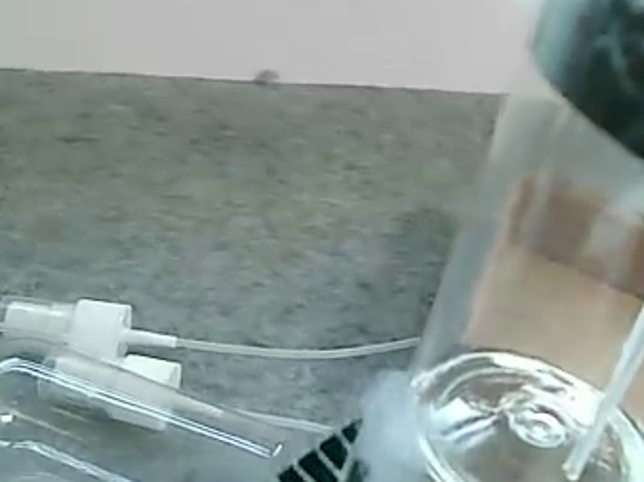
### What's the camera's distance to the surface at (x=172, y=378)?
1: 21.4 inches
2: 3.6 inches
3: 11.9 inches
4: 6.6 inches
3

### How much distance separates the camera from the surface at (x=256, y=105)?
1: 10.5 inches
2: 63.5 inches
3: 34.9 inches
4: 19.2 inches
4

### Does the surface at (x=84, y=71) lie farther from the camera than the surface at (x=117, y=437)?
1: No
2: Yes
2

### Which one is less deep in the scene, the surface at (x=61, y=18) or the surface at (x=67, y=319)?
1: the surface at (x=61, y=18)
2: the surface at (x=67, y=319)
2

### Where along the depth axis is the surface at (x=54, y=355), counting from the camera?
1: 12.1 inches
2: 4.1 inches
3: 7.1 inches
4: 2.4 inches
1

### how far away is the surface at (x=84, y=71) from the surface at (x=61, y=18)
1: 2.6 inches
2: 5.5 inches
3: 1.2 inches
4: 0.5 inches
3

